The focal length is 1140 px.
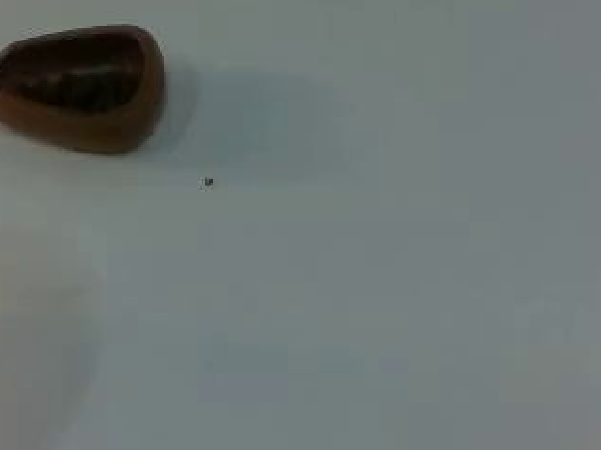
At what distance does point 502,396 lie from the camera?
45.2 centimetres

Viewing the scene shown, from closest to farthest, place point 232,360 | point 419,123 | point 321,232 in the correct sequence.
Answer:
point 232,360, point 321,232, point 419,123

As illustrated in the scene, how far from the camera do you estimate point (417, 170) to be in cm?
53.8

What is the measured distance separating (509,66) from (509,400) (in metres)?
0.203

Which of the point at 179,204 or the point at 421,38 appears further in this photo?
the point at 421,38

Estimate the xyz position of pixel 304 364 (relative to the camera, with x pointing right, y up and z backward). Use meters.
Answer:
(0.002, -0.057, -0.464)

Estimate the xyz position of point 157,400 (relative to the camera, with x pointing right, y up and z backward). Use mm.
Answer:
(-57, -70, -454)

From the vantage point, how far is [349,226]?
1.692 ft

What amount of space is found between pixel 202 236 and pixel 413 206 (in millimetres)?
97

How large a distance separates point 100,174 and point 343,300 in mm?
139

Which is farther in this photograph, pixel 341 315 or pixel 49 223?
pixel 49 223

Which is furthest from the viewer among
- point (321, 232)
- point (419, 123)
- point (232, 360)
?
point (419, 123)

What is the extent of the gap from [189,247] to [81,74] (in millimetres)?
124

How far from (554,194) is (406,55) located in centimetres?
11.8

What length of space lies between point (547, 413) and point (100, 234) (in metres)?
0.210

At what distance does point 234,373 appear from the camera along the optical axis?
0.462m

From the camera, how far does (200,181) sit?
0.538m

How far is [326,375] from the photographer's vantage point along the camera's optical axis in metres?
0.460

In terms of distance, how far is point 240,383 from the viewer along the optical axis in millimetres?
459

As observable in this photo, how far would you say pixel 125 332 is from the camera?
0.478 metres

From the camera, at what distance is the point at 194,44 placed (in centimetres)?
60.7

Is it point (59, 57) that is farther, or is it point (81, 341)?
point (59, 57)

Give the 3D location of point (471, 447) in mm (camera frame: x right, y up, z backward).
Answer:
(65, -84, -436)
